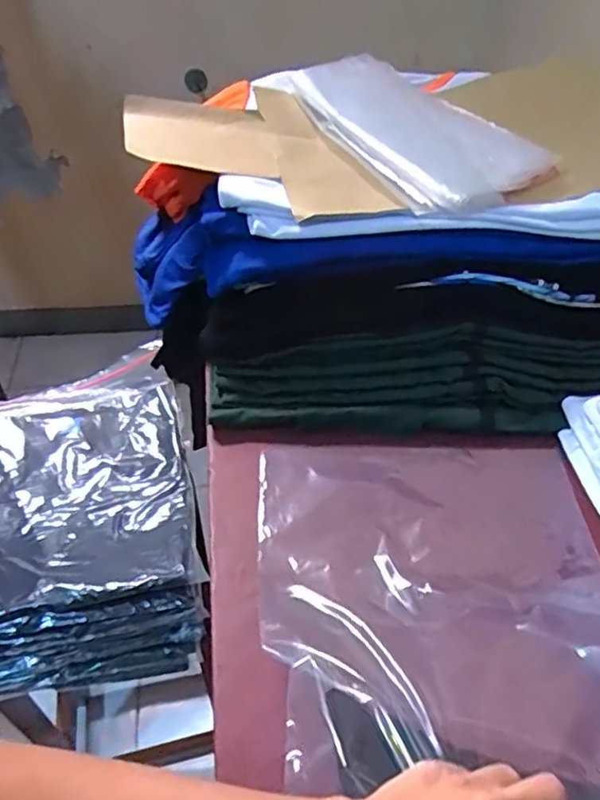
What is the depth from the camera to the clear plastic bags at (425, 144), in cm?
72.4
